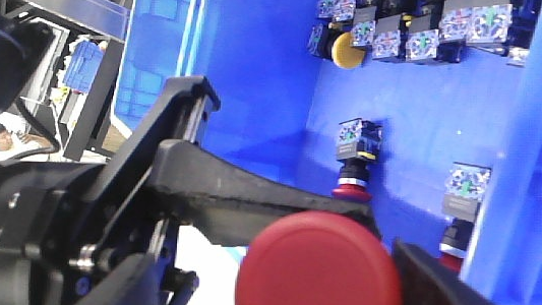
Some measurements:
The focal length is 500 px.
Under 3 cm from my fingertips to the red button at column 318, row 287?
yes
